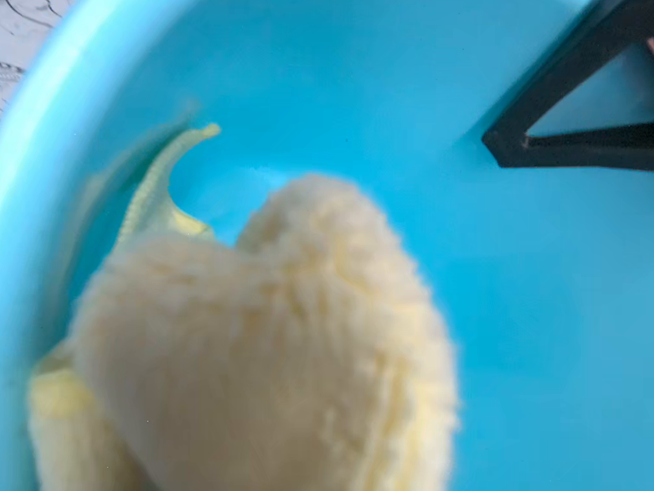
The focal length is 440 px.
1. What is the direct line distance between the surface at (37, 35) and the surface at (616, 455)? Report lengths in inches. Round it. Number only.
13
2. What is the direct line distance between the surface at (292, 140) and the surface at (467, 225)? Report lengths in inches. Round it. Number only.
4
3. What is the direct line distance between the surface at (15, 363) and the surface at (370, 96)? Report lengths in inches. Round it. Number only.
6
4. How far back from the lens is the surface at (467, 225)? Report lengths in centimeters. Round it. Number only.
22
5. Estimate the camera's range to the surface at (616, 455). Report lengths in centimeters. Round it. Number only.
18
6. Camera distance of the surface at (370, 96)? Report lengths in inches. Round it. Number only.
7
